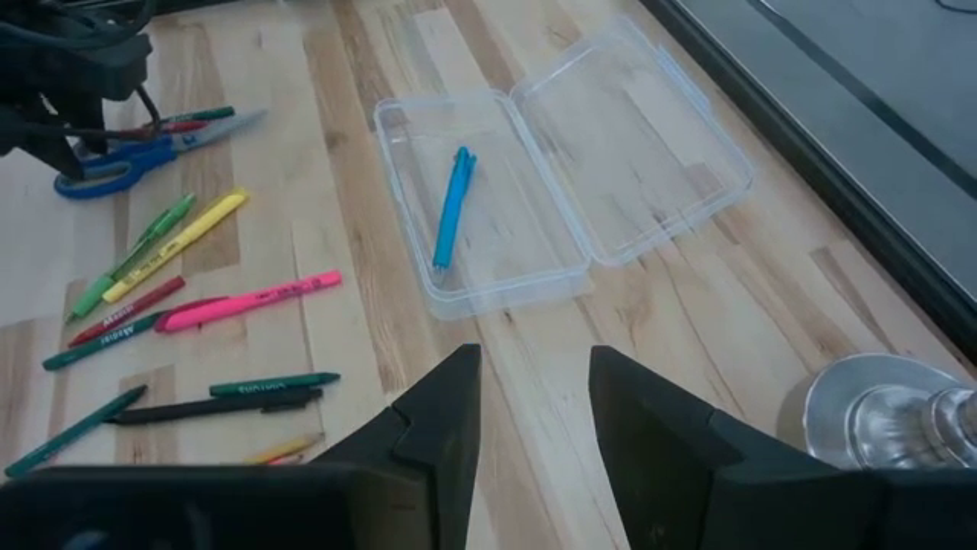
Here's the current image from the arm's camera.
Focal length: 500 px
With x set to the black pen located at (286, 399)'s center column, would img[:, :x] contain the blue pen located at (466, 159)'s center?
no
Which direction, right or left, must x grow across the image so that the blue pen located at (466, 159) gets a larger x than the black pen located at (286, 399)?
right
